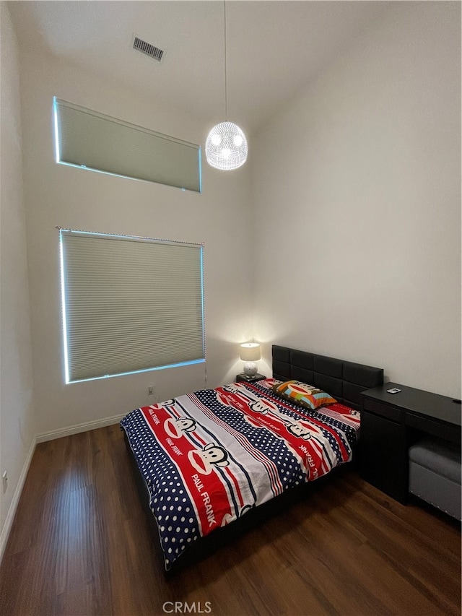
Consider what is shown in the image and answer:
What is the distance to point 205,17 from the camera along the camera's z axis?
225 centimetres

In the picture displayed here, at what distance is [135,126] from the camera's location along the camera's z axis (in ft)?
10.3

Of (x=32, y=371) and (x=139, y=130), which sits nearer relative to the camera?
(x=32, y=371)

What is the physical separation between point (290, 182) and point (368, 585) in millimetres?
3644

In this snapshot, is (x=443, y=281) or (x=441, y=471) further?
(x=443, y=281)

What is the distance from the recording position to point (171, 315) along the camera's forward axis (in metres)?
3.43

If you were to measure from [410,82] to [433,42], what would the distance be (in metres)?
0.24

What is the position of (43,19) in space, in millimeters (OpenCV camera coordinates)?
(-1642, -2531, 2236)

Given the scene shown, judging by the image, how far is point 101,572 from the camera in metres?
1.40

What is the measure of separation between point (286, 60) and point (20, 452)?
14.6ft

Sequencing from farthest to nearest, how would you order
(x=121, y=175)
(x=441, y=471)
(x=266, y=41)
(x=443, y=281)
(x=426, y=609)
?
(x=121, y=175)
(x=266, y=41)
(x=443, y=281)
(x=441, y=471)
(x=426, y=609)

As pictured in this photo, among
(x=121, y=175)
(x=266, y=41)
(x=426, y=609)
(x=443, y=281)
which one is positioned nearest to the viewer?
(x=426, y=609)

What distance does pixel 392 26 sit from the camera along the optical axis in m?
2.18

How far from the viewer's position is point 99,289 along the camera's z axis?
2939mm

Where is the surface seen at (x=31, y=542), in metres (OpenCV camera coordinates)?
(-1.24, 1.46, 1.58)

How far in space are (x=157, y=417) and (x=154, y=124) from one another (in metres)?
3.47

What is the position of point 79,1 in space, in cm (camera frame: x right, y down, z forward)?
(-125, -253, 211)

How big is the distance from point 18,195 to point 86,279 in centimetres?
94

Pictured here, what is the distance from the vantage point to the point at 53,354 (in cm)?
271

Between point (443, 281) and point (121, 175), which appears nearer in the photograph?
point (443, 281)

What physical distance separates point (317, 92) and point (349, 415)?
345cm

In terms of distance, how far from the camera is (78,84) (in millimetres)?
2779

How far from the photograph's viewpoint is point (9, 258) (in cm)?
199
